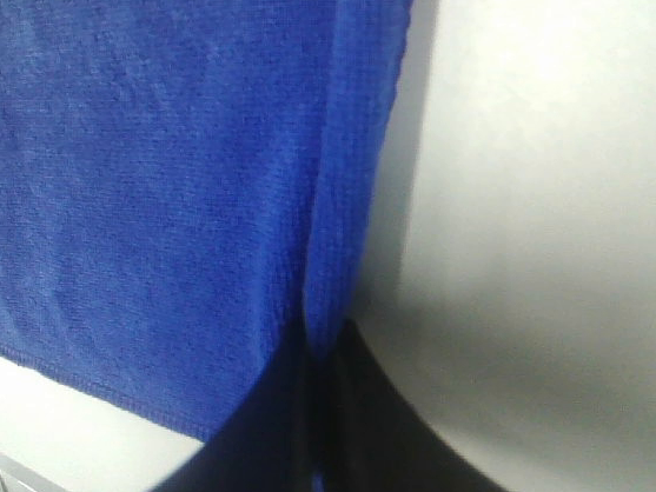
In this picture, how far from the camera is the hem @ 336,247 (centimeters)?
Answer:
Estimated at 10.2 centimeters.
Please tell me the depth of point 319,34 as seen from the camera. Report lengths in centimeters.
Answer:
That's 9.2 centimeters.
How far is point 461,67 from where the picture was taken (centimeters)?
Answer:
Around 8.4 centimeters.
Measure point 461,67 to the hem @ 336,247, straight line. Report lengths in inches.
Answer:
Best guess: 1.4 inches.
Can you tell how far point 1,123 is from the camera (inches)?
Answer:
Depth: 5.4 inches.
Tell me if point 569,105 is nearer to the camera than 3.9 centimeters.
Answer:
no
